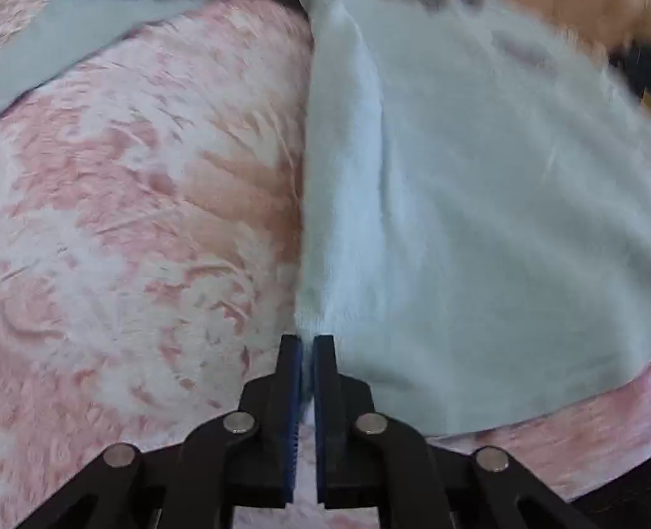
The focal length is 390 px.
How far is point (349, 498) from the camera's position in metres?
0.07

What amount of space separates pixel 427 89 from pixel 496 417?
22.1 cm

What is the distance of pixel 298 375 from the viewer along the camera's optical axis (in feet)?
0.33

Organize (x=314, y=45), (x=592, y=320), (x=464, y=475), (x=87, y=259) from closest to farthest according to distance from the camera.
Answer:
(x=464, y=475), (x=87, y=259), (x=592, y=320), (x=314, y=45)

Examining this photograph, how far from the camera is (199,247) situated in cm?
15.4

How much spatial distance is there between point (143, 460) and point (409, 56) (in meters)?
0.32

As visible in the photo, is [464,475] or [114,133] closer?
[464,475]

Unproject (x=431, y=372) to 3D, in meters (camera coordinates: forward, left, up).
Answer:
(0.157, -0.045, -0.046)

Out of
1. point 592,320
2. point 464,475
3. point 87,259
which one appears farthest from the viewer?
point 592,320

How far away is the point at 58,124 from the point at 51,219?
0.06 m

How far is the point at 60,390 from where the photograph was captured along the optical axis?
0.12 m

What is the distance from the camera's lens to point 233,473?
0.222 ft

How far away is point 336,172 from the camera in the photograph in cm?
17.2

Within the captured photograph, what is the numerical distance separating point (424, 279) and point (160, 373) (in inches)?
4.76

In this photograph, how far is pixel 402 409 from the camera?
5.77 inches

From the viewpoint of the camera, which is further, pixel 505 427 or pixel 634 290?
pixel 634 290

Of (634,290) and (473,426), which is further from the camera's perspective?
(634,290)

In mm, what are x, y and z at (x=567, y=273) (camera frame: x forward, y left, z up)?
(196, -142, -5)

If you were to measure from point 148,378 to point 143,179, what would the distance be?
8.7cm

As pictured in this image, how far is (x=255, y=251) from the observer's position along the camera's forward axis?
0.16 metres

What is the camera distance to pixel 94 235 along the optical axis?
143 millimetres

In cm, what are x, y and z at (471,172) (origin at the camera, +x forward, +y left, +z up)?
(22.0, -8.9, 5.5)

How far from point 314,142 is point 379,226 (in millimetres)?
52
